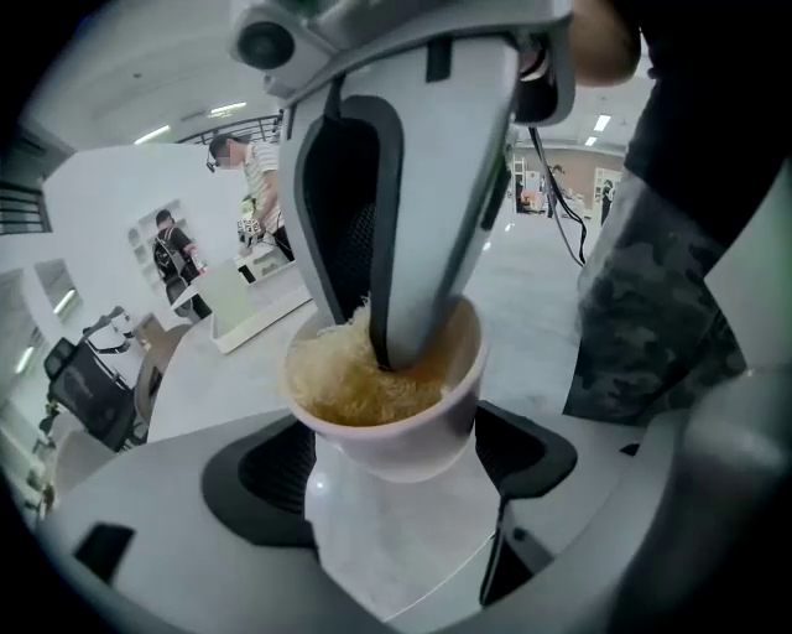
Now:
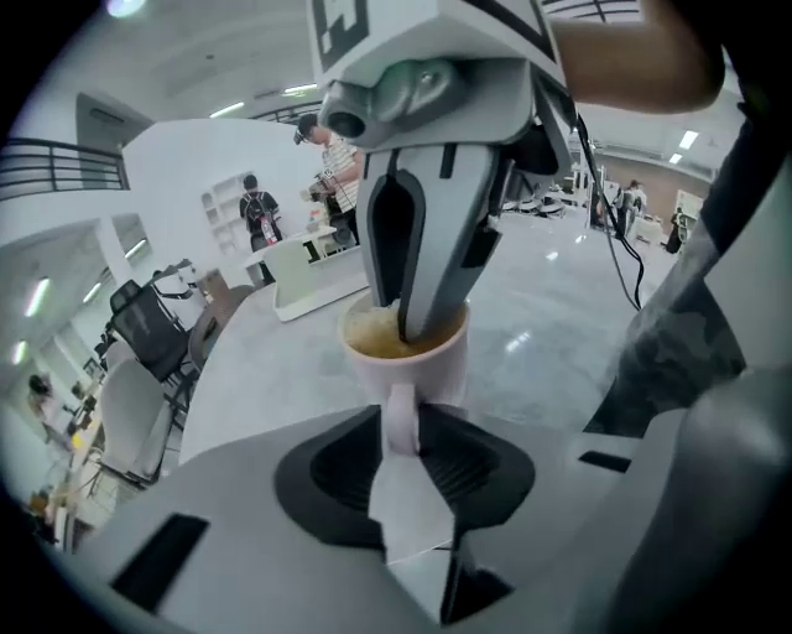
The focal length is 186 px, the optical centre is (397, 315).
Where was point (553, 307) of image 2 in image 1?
[503, 282]
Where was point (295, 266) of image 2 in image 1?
[231, 291]
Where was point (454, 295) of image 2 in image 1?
moved
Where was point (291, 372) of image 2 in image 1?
[244, 407]
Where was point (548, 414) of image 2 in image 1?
[533, 377]
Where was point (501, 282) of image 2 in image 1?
hidden
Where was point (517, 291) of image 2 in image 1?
hidden
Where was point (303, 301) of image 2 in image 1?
[244, 325]
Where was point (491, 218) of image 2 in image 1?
moved
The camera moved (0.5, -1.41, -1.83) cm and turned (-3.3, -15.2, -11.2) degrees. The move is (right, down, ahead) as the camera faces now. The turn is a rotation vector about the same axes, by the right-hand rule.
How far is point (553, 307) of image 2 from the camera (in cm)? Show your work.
Same point in image 1: (503, 282)
Lens distortion: too large to triangulate
Depth by eye ≈ 21.7 cm
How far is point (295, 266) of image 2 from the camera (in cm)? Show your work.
Same point in image 1: (231, 291)
Lens distortion: too large to triangulate
Depth by eye ≈ 31.3 cm
